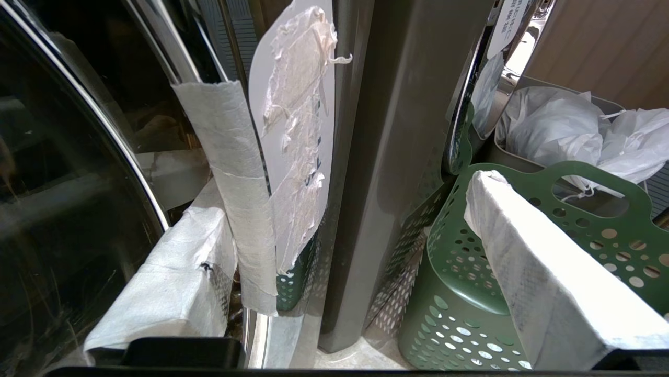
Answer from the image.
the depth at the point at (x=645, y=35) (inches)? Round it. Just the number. 24
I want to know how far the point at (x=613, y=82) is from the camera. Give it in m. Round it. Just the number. 0.67
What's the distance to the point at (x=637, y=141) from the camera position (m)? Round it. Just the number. 0.54
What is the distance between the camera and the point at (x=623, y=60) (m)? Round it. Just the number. 0.64
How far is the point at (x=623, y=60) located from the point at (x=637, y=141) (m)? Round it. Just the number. 0.21
